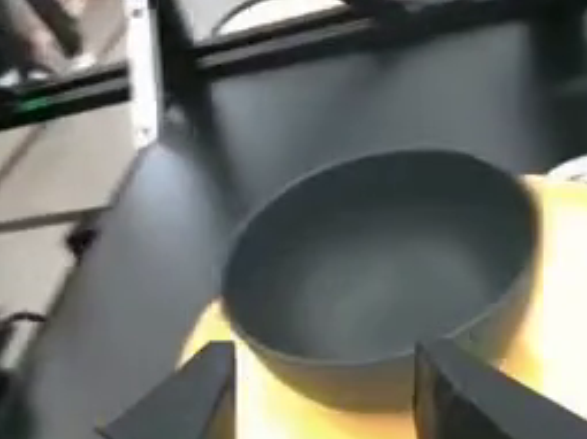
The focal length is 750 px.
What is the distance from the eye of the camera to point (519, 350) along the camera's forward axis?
0.351 metres

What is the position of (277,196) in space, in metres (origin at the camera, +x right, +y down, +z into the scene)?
(-0.009, -0.012, 0.384)

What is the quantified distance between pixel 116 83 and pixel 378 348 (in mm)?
536

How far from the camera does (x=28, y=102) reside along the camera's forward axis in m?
0.835

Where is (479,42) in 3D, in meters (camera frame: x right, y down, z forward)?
(0.150, -0.143, 0.620)

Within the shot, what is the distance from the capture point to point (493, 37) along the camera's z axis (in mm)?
617

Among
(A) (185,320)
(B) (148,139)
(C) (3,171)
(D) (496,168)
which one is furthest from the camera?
(C) (3,171)

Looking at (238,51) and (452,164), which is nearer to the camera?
(452,164)

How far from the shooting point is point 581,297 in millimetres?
362

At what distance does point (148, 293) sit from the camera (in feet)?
1.627

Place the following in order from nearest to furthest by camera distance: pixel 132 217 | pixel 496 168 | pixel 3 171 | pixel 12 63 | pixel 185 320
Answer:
pixel 496 168 < pixel 185 320 < pixel 132 217 < pixel 12 63 < pixel 3 171

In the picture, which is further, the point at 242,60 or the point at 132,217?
the point at 242,60

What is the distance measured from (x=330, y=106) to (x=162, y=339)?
0.256 metres

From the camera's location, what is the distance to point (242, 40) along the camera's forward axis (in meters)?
0.760

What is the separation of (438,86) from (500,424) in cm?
53.2

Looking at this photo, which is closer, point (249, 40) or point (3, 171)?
point (249, 40)

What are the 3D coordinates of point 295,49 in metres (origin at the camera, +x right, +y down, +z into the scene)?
(0.001, -0.161, 0.714)

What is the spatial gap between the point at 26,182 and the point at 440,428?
2866 mm

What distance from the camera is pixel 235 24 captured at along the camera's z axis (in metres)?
0.806

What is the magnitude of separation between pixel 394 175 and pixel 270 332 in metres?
0.105

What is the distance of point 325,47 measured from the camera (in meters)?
0.705

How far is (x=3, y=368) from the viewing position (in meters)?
0.451

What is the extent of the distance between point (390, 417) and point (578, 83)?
30.1cm
